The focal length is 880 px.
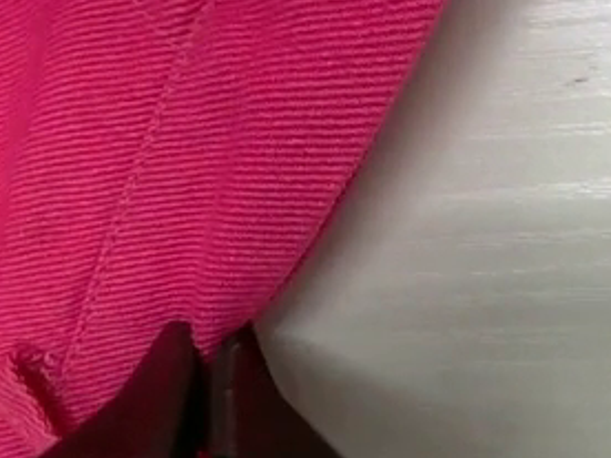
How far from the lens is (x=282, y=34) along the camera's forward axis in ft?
0.426

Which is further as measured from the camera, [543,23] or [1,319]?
[1,319]

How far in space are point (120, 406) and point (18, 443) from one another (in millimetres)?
73

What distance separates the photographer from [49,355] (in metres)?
0.156

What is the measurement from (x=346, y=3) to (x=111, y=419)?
0.067 meters

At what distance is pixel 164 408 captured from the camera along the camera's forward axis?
0.102 meters

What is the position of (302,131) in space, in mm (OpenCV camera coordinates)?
(-1, -15, 132)

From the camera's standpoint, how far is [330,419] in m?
0.152

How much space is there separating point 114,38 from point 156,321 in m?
0.048

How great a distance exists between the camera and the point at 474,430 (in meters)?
0.144

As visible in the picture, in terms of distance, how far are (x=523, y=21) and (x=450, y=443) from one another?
68mm

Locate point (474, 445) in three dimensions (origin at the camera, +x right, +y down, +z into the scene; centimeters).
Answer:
(2.7, 3.5, 14.4)

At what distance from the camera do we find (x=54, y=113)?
0.491 ft

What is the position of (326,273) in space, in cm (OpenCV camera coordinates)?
(0.3, 0.8, 15.0)

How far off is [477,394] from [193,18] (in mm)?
75

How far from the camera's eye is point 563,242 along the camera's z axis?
13.6 cm

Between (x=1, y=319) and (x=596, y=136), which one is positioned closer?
(x=596, y=136)

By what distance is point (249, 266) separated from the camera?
14.0 cm

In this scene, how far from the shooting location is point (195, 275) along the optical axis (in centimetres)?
14.3

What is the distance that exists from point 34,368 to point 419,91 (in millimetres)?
85

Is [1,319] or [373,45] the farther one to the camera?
[1,319]
